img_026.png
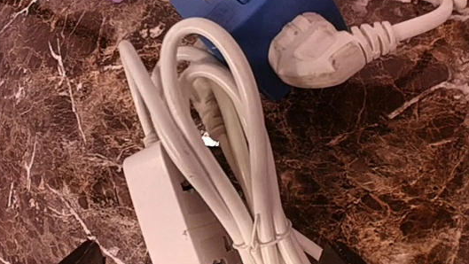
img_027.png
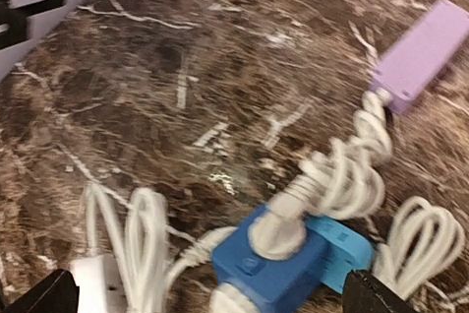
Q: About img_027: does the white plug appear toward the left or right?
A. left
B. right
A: A
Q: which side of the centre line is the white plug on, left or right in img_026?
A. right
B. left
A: A
